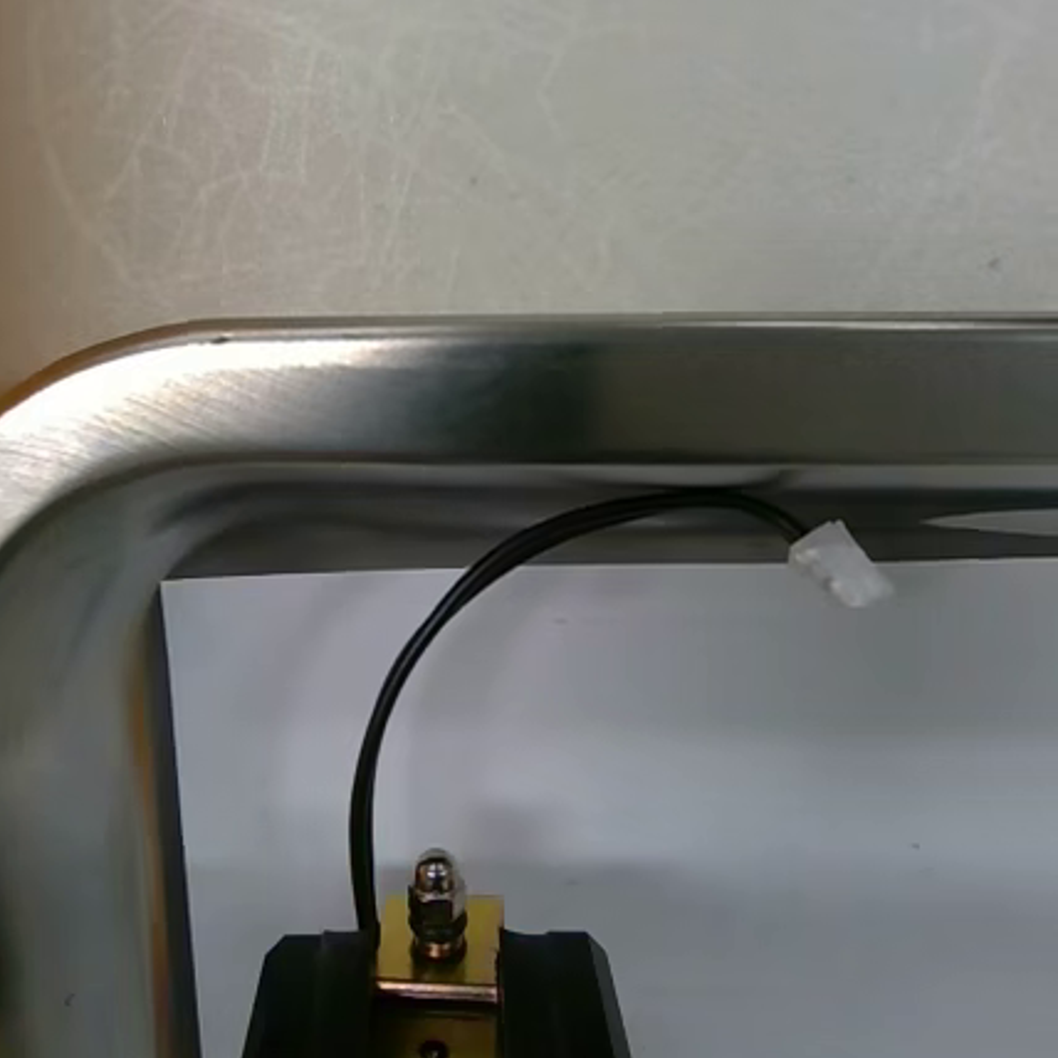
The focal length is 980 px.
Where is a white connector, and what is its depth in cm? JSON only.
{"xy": [834, 564], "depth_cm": 11.2}
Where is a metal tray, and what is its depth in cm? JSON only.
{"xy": [493, 384], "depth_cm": 8.1}
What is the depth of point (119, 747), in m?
0.112
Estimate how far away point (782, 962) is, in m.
0.121
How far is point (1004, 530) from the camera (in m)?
0.111
